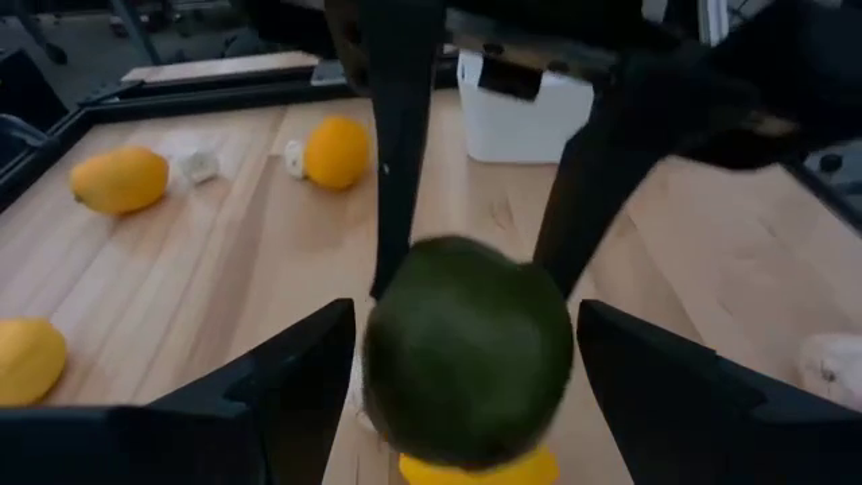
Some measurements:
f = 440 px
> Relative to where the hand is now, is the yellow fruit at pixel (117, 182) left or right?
Left.
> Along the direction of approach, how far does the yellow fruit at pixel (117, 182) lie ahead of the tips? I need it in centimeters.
27.0 centimeters.
